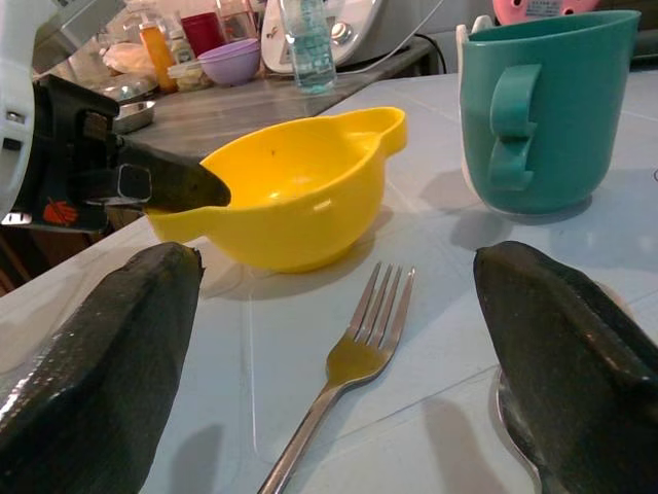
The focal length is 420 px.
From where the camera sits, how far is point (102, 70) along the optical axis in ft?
4.053

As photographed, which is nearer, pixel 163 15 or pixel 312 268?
pixel 312 268

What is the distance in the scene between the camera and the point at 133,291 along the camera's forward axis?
7.0 centimetres

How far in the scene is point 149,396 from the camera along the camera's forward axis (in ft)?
0.229

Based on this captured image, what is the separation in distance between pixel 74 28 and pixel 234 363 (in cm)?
14.7

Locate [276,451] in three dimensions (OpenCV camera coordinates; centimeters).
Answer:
(-1.7, 6.9, 13.8)

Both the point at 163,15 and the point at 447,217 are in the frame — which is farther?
the point at 163,15

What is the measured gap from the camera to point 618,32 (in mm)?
173

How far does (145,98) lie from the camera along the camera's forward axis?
1.040m

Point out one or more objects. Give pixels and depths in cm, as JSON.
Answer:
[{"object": "fork", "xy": [350, 360], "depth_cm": 16.2}]

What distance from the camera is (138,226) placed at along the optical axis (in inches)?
13.38

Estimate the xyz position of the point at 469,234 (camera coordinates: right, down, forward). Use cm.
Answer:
(7.8, -0.4, 23.0)

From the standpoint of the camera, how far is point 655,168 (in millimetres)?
254

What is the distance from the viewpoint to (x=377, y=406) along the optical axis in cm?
14.6

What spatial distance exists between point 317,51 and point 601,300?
661 millimetres

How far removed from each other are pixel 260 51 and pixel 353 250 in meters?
0.834

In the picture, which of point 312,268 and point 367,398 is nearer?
point 367,398

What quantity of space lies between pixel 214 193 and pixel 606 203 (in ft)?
0.712
